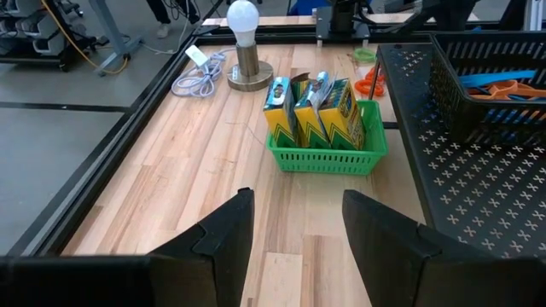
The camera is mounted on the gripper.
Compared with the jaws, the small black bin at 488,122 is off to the right.
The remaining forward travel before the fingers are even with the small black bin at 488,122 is 106mm.
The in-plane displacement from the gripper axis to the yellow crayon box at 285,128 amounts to 2mm to the right and 33mm down.
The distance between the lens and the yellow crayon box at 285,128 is 360mm.
